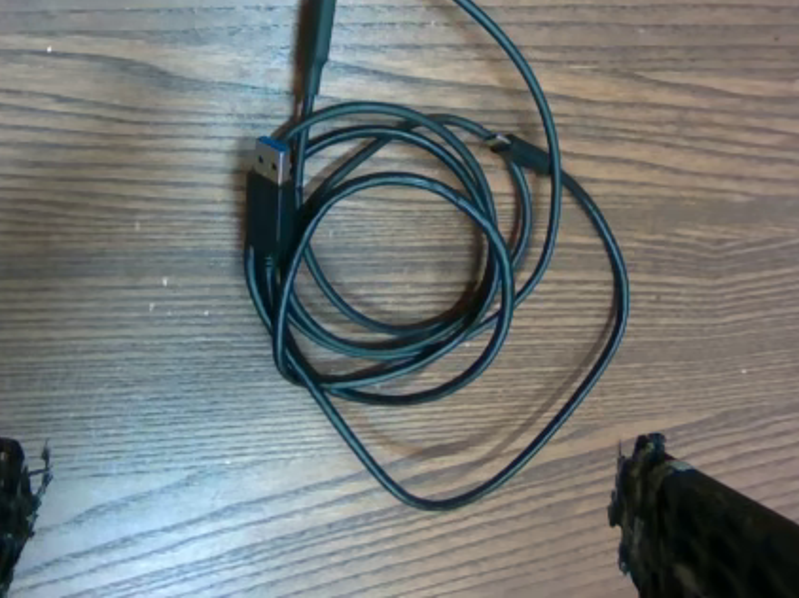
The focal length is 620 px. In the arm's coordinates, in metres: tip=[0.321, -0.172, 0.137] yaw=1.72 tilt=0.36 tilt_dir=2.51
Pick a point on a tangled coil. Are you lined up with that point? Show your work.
Tangled coil: at (269, 228)
Going straight down, the gripper lands at: (232, 271)
Error right in the image ≈ 0.010 m
Error up in the image ≈ 0.020 m
Image right, in the arm's axes = (cos(yaw), sin(yaw)) = (cos(1.72), sin(1.72)) = (-0.149, 0.989)
Image up, in the arm's axes = (-sin(yaw), cos(yaw)) = (-0.989, -0.149)
Move = error right × image right + error up × image up = 0.010 × (-0.149, 0.989) + 0.020 × (-0.989, -0.149) = (-0.021, 0.007) m
Goal = tip + move = (0.321, -0.172) + (-0.021, 0.007) = (0.300, -0.165) m
Distance to move = √((-0.021)² + 0.007²) = 0.022 m
Lined up (within 0.02 m)? 0.022 ≥ 0.02, so no
